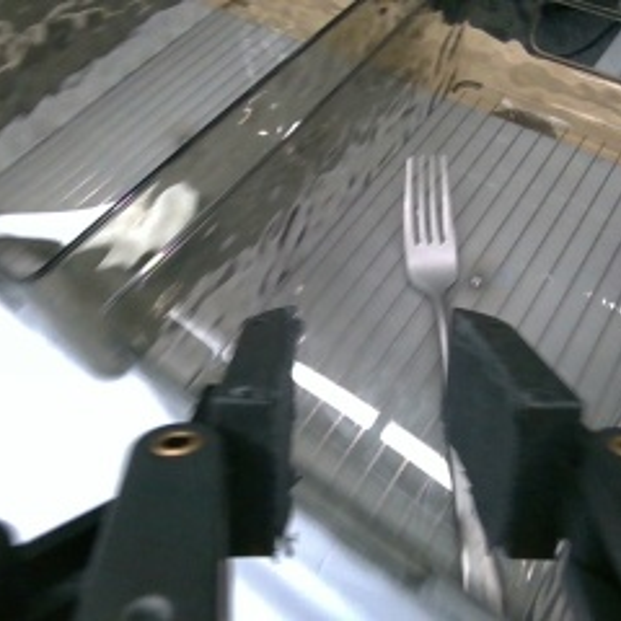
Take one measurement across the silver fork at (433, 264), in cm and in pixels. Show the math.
Real size ~ 2.3 cm
Edges: (407, 266), (457, 263)
Size in the image = sqrt((457 - 407)**2 + (266 - 263)**2) = 50 px
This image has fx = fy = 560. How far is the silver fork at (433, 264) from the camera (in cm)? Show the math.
Distance = focal length * real size / size in the image = 560 * 2.3 / 50 = 25.8 cm
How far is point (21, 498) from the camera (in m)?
0.217
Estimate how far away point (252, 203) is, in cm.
25.7
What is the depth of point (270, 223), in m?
0.262
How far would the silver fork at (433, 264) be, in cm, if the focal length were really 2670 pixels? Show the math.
Distance = focal length * real size / size in the image = 2670 * 2.3 / 50 = 122.8 cm
